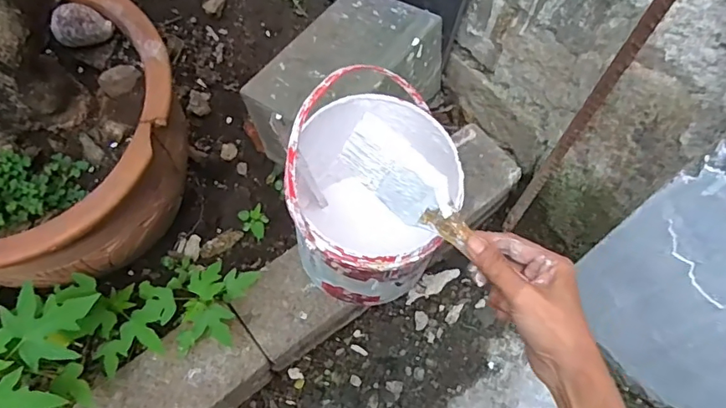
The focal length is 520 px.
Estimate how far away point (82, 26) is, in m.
0.58
